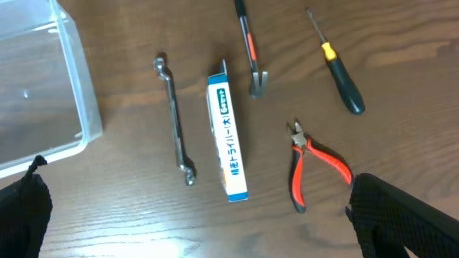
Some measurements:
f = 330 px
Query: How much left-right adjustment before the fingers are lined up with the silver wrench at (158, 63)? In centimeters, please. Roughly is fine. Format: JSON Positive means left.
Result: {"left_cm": 5}
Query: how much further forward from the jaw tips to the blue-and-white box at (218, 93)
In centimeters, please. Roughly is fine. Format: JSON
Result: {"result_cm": 24}
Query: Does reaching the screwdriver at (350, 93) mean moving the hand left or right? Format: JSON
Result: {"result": "right"}
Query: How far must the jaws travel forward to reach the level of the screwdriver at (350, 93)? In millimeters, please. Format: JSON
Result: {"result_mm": 291}
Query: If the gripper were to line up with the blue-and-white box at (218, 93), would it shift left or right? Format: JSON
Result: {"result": "right"}
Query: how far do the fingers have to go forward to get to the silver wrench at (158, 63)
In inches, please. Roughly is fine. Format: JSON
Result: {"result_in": 13}
